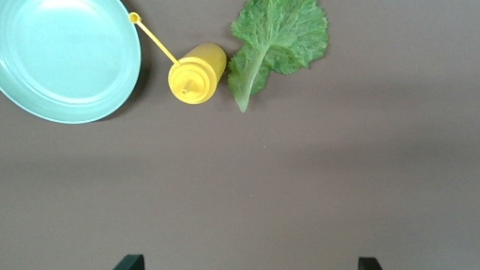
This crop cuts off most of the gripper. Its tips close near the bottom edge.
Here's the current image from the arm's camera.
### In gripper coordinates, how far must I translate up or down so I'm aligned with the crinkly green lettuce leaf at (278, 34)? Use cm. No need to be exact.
up: 15 centimeters

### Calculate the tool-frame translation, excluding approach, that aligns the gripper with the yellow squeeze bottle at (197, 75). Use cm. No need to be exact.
left: 7 centimeters and up: 9 centimeters

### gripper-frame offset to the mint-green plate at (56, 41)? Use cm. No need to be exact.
left: 27 centimeters, up: 14 centimeters and forward: 32 centimeters

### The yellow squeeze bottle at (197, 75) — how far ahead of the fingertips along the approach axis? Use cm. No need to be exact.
about 19 centimeters

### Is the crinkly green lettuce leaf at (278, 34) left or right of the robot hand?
right

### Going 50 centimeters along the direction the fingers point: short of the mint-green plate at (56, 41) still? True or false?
false

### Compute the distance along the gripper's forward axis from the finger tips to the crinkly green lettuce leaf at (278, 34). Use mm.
about 318 millimeters

